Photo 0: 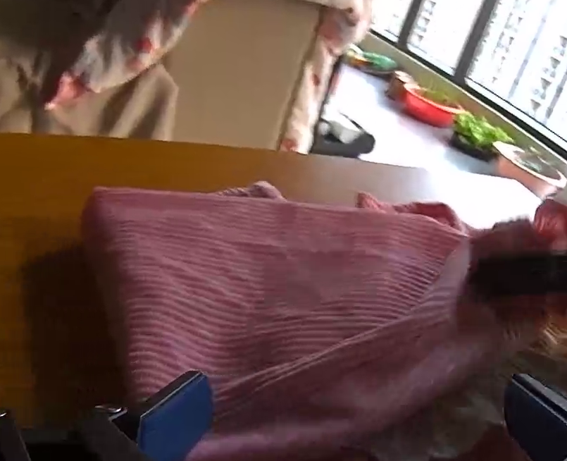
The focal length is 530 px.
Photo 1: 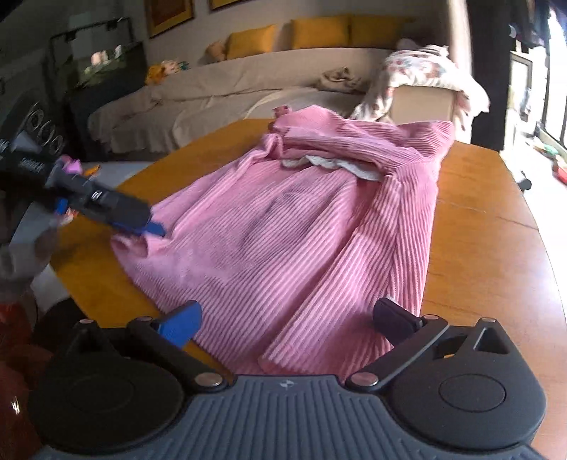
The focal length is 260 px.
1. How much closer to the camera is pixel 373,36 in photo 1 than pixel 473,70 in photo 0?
166.7 centimetres
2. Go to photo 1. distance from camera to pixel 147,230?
24.5 centimetres
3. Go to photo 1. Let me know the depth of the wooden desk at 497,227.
19.2 centimetres
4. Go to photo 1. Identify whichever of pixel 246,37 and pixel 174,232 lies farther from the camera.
Pixel 246,37
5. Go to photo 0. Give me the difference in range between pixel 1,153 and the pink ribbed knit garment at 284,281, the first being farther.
8.3 centimetres
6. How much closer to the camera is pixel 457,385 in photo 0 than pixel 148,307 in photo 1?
3.9 centimetres
